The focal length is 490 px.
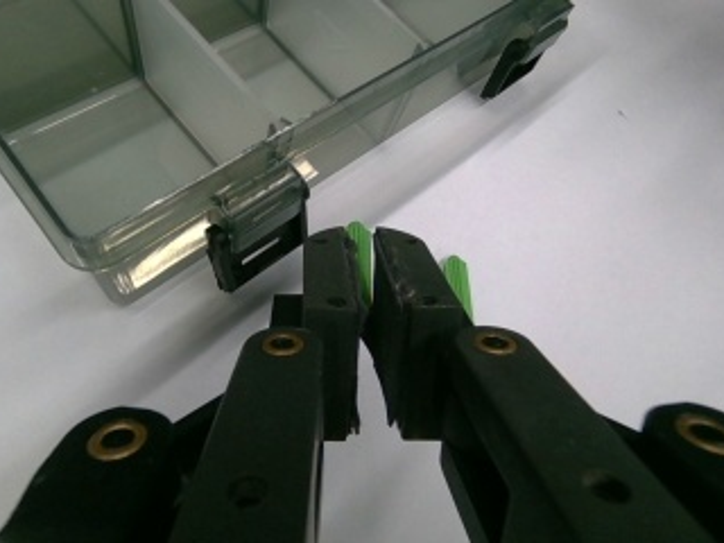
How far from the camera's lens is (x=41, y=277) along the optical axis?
0.12m

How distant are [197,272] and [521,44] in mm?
125

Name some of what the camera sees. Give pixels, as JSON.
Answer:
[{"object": "green stick", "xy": [360, 243]}]

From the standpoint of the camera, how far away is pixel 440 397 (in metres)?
0.08

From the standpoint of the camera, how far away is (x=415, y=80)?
0.13 m

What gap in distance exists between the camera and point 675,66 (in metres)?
0.23

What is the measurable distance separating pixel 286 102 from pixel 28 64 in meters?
0.07

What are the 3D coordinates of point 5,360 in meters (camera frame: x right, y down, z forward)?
(-0.086, 0.022, 0.112)

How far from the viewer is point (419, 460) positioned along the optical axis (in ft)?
0.42

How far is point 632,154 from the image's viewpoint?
0.20 meters

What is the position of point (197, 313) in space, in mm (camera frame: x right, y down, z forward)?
(-44, 11, 128)

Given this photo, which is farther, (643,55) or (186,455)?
(643,55)

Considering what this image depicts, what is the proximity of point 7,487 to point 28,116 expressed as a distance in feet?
0.32

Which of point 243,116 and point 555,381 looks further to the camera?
point 243,116

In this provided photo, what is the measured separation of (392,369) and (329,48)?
4.51 inches

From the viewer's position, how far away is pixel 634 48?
0.22 m

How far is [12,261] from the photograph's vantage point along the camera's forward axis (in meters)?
0.12

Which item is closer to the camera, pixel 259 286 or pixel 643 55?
pixel 259 286
